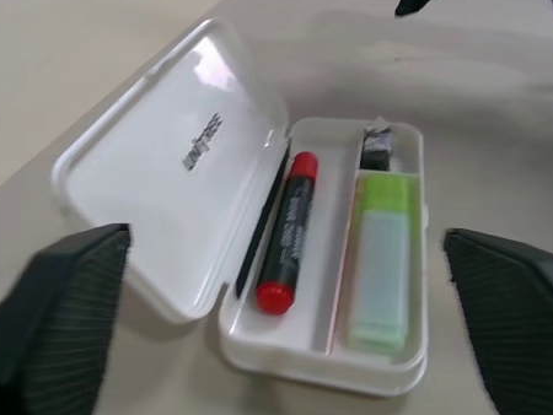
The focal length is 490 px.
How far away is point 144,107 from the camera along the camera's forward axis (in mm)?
214

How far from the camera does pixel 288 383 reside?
7.68 inches

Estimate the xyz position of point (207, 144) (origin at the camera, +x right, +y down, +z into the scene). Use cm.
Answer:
(-3.6, -3.3, 25.2)

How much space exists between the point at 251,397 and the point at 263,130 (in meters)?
0.17

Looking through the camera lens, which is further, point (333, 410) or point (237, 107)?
point (237, 107)

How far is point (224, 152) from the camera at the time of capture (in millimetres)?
263

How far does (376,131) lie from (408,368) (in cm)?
17.2

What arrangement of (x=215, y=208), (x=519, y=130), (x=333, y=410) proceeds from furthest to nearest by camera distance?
(x=519, y=130), (x=215, y=208), (x=333, y=410)

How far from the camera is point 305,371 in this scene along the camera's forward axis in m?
0.19

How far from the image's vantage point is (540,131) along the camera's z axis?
33.1cm

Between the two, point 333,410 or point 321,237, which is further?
point 321,237

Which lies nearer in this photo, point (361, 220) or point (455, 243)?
point (455, 243)

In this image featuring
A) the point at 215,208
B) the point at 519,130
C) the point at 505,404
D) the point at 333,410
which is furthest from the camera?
the point at 519,130

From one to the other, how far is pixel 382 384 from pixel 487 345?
0.11 m

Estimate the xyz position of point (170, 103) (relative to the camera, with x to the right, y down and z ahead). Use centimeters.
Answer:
(-5.1, -5.0, 23.1)

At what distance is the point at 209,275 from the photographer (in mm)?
228

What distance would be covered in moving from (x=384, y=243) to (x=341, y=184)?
0.192 ft

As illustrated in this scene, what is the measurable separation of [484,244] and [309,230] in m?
0.17

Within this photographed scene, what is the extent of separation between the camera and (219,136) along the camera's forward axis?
0.26m

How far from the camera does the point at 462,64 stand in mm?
418

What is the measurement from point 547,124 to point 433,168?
10.5 cm

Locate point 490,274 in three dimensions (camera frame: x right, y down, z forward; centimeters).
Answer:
(3.7, 1.2, 8.5)

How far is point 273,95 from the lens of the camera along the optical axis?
12.81 inches
